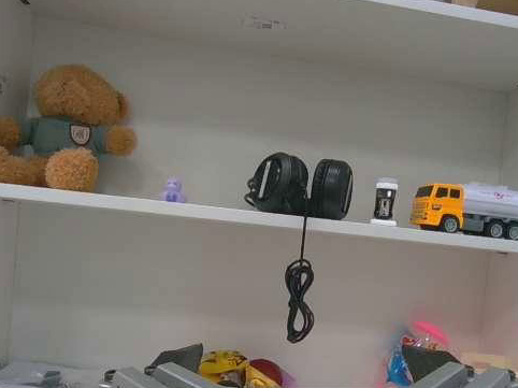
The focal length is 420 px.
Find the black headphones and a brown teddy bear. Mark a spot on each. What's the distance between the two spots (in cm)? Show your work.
Black headphones: at (277, 185), depth: about 63.1 cm
Brown teddy bear: at (76, 129), depth: about 70.8 cm
Offset in the image plane: about 35.7 cm
Depth offset = 70.8 - 63.1 = 7.7 cm
Total distance = sqrt(offset in the image plane^2 + depth offset^2) = sqrt(35.7^2 + 7.7^2) = 36.5 cm
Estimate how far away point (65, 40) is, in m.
0.778
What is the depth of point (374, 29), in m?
0.691
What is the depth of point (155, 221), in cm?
81.6
